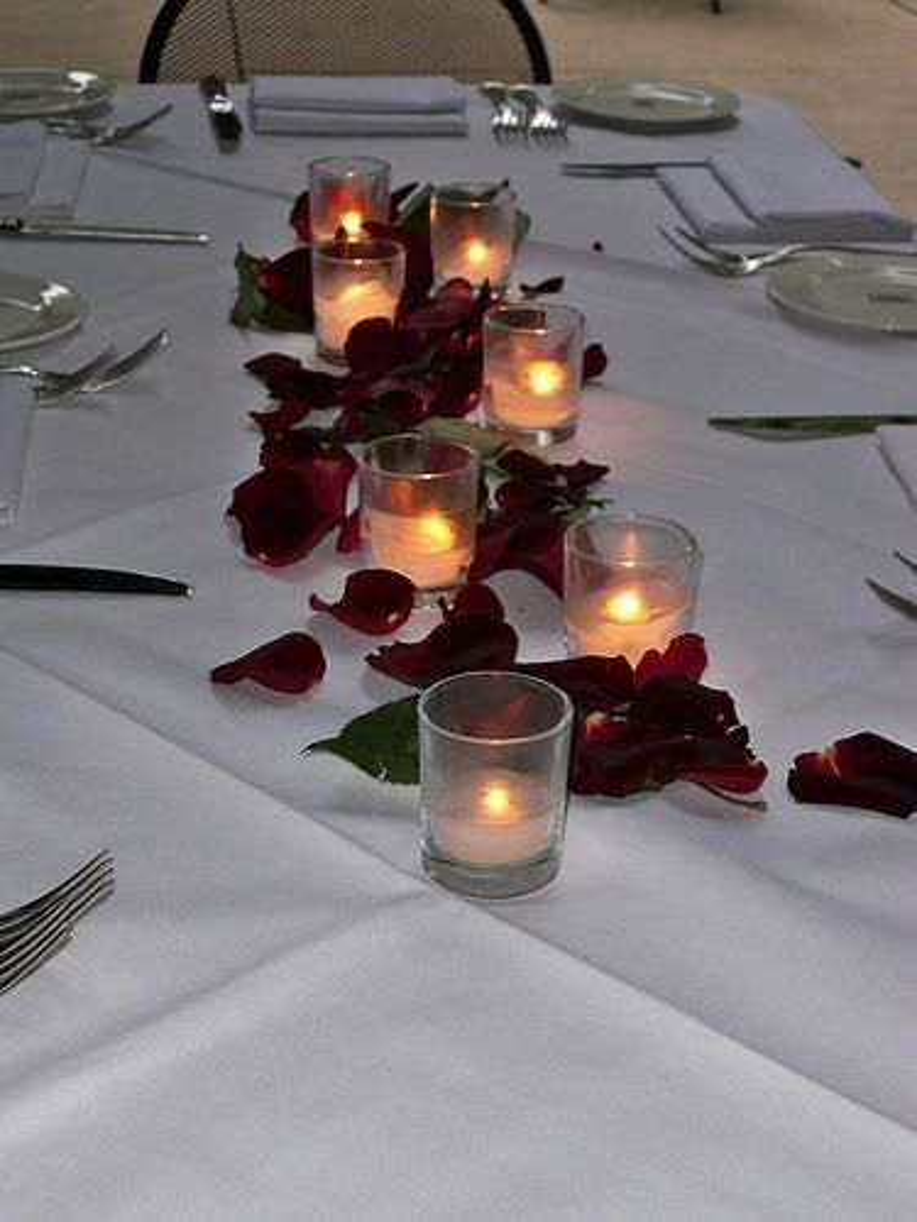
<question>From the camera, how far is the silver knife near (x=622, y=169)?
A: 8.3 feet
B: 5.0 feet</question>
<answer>A</answer>
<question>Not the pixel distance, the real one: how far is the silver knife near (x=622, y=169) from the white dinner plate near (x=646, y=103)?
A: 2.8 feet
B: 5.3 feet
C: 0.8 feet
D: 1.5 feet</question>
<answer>C</answer>
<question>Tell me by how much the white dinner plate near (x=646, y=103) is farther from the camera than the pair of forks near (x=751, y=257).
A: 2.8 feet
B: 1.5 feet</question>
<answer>B</answer>
